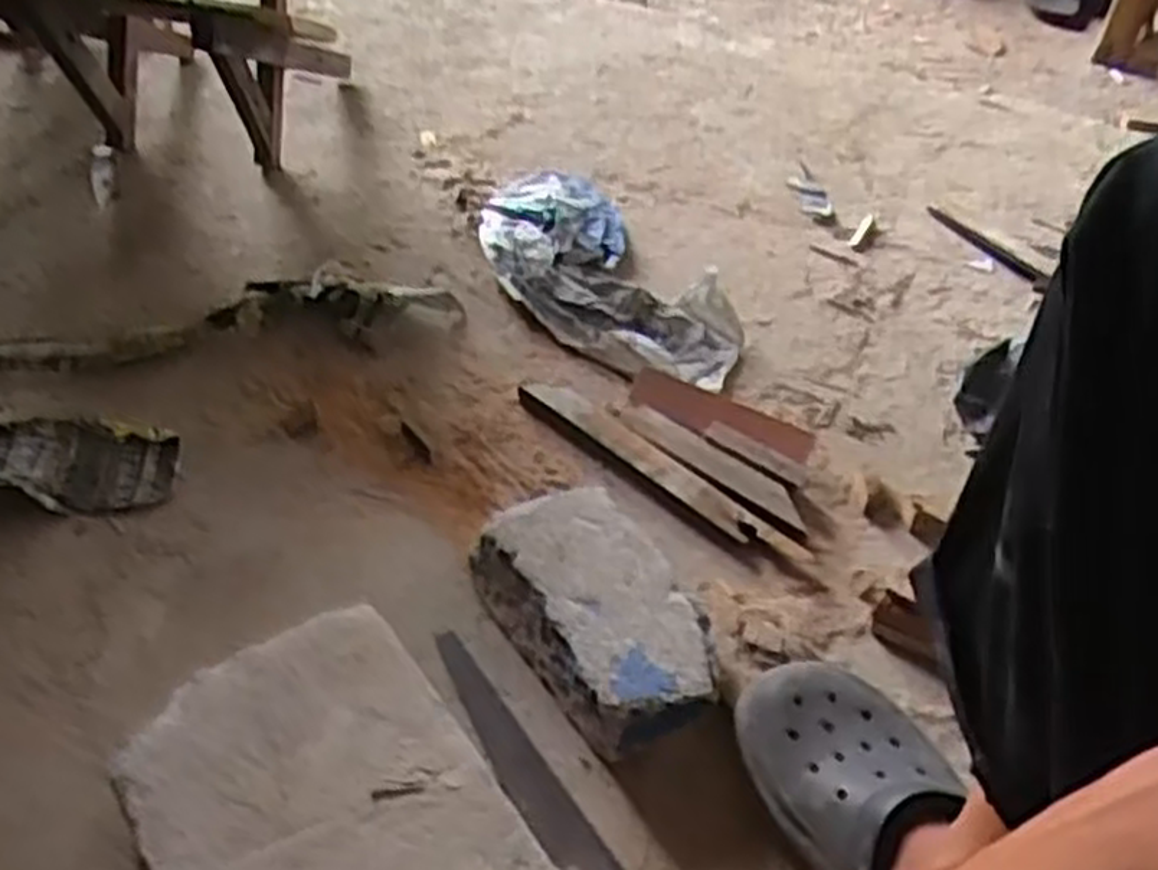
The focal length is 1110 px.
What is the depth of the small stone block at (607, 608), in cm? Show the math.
Edges: (515, 504), (680, 724)
True size: about 20.7 cm
Apparent size = sqrt((680 - 515)^2 + (724 - 504)^2) = 275 px
Distance from the camera = focal length * true size / apparent size = 1110 * 20.7 / 275 = 83.6 cm
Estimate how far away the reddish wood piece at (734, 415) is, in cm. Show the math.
Edges: (632, 383), (813, 451)
True size: about 17.5 cm
Apparent size = sqrt((813 - 632)^2 + (451 - 383)^2) = 193 px
Distance from the camera = focal length * true size / apparent size = 1110 * 17.5 / 193 = 100.6 cm
